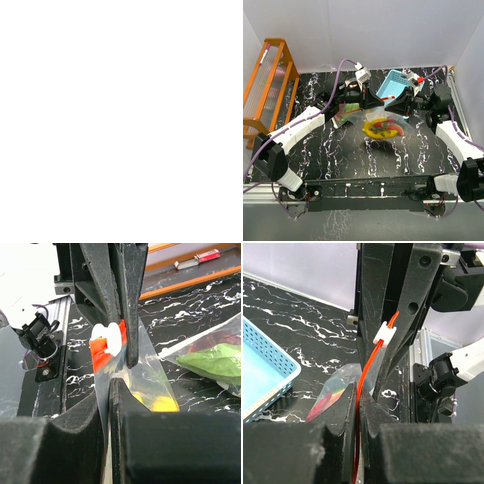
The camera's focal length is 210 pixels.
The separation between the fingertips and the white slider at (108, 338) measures 40 mm.
